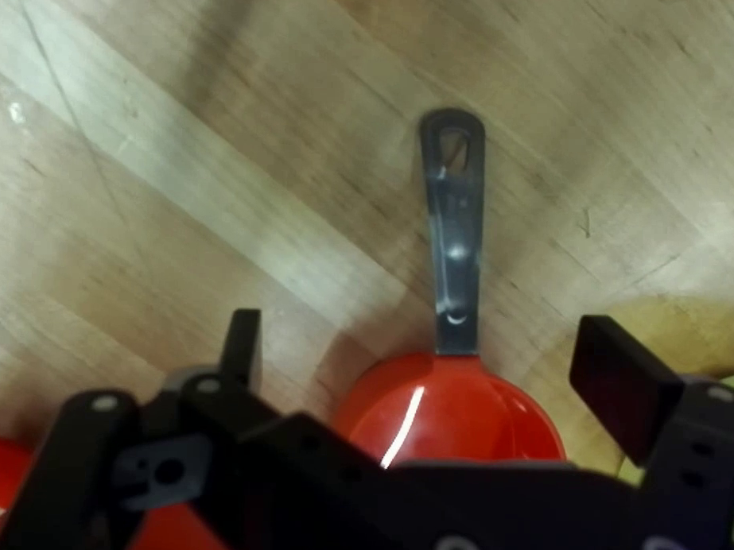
How far does the small red cup @ 442,420 lie from the point of view of this shot? Use m. Round it. Digits only.
0.21
Distance of the small red cup @ 442,420 relative to the grey metal handle @ 457,242? Use m. Round it. Digits only.
0.07
What depth would a depth sensor at the camera report for the spot at pixel 596,517? Use m. Round it. Digits only.
0.09
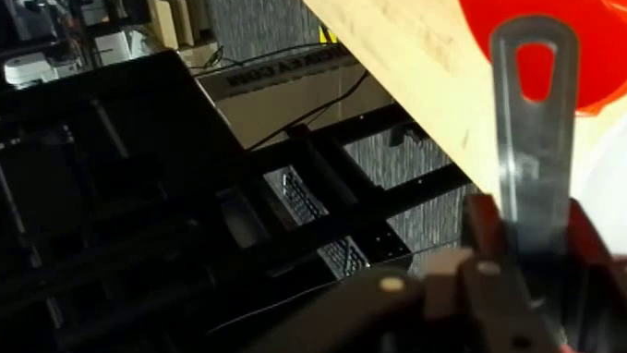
How far does the spot at pixel 48,270 lie from the point of view of this shot? Use m. Round it. Digits only.
1.25
Distance of the spot at pixel 390,182 relative to the spot at pixel 139,115? Use m. Round it. Digits only.
1.03
What depth would a depth sensor at the camera report for the spot at pixel 606,195? Use m. Round it. Digits only.
0.23
